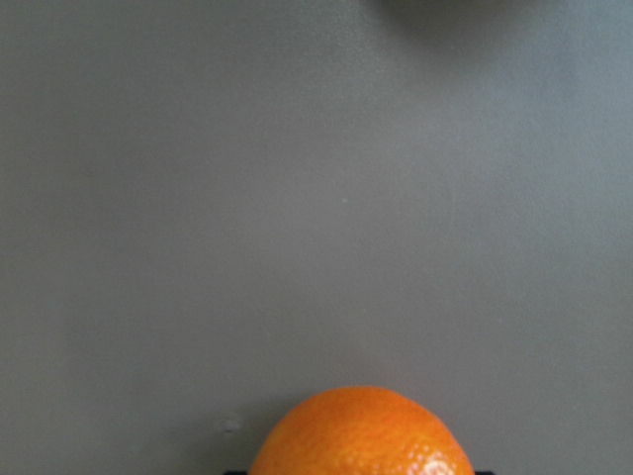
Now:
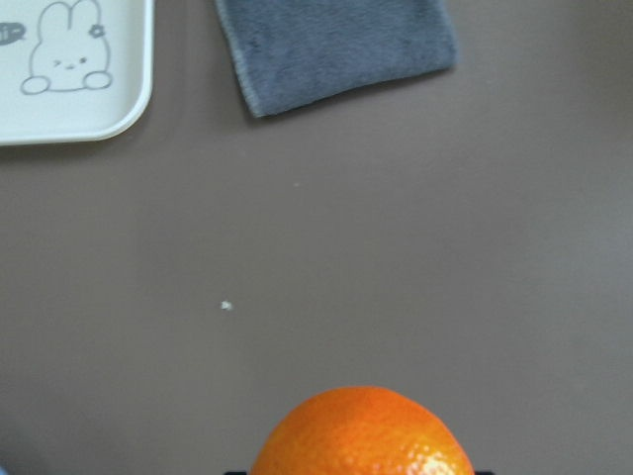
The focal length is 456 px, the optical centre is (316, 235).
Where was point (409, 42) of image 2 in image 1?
out of view
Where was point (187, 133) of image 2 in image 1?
out of view
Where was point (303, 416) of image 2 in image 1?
moved
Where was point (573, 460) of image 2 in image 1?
out of view
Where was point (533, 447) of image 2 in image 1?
out of view
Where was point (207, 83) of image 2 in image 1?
out of view
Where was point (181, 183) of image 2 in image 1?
out of view
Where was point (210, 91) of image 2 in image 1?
out of view
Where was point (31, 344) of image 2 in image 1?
out of view
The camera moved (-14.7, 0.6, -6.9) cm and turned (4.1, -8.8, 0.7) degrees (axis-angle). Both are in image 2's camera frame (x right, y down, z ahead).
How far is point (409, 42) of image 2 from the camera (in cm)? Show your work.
In image 1: out of view, so can't triangulate
Depth by eye ≈ 26.2 cm
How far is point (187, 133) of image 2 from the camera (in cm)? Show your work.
In image 1: out of view, so can't triangulate
Depth by eye ≈ 27.6 cm
